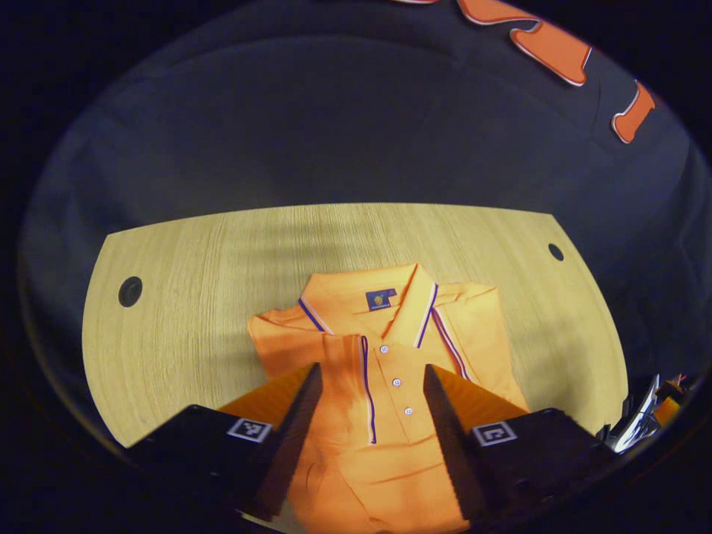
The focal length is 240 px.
Question: Please give distance of the table near (197, 297) from the orange shirt near (383, 355). [inches]
Answer: I get 10.1in.

Question: Please estimate how far the spot at pixel (275, 236) lies from the spot at pixel (197, 365). [inches]
Answer: It comes to 9.1in.

Question: i need the depth for the spot at pixel (194, 327)
[inches]
Answer: I'd estimate 9.6in.

Question: What depth would a depth sensor at the camera report for the spot at pixel (423, 316) in inches?
Answer: It's roughly 11.1in from the lens.

Question: How far is the table near (197, 297) from me, looking through this camera in inches?
Answer: Roughly 10.5in.

Question: Find the depth of the orange shirt near (383, 355). [inches]
Answer: Depth: 10.0in.

